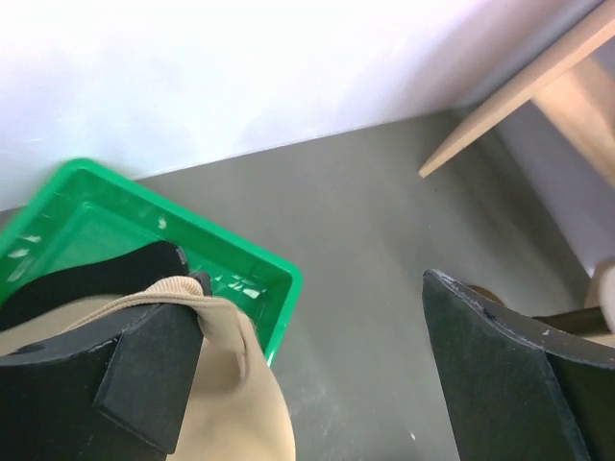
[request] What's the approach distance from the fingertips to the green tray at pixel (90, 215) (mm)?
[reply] Still 172 millimetres.
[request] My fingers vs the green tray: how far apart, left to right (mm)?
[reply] Just about 228 millimetres to the left.
